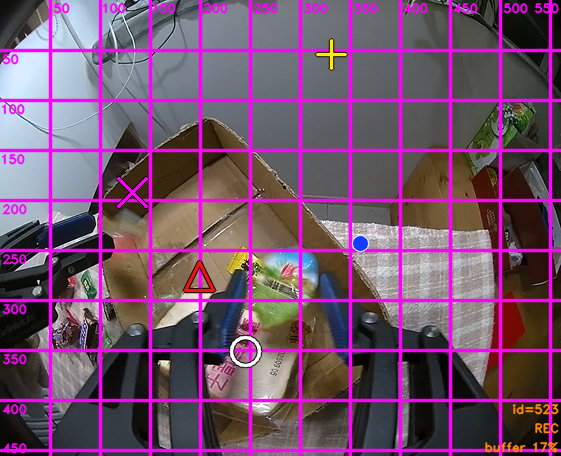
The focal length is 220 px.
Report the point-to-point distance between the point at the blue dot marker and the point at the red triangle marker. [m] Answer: About 0.156 m
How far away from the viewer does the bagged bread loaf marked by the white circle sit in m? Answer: About 0.120 m
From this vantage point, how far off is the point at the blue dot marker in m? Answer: About 0.194 m
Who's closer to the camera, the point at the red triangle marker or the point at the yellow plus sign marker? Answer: The point at the red triangle marker
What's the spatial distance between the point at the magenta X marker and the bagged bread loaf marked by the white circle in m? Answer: About 0.196 m
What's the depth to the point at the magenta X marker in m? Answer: About 0.194 m
